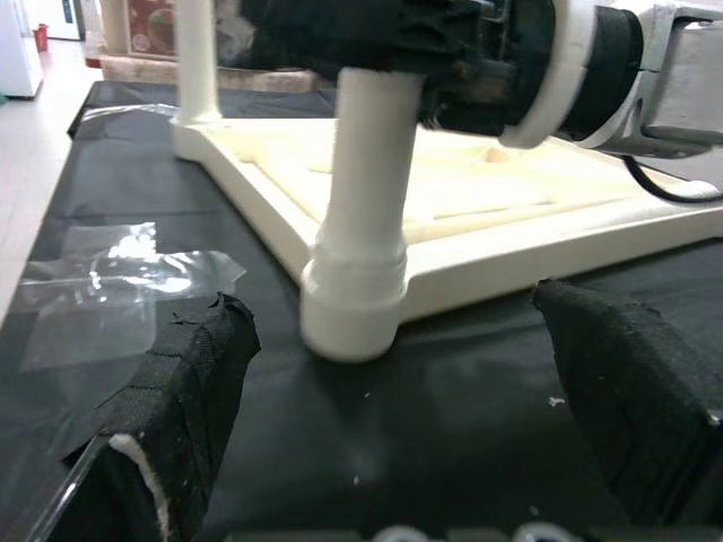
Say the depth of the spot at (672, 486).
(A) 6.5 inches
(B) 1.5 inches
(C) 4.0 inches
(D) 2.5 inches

D

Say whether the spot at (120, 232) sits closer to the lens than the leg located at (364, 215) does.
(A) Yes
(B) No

B

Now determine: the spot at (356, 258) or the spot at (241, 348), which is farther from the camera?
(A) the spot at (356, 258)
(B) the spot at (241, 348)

A

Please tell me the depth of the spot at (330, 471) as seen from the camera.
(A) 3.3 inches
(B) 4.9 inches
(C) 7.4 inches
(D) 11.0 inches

C

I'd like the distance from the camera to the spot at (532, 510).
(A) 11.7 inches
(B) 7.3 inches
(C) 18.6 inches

B

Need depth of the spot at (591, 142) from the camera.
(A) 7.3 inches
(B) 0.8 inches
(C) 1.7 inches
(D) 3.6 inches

A

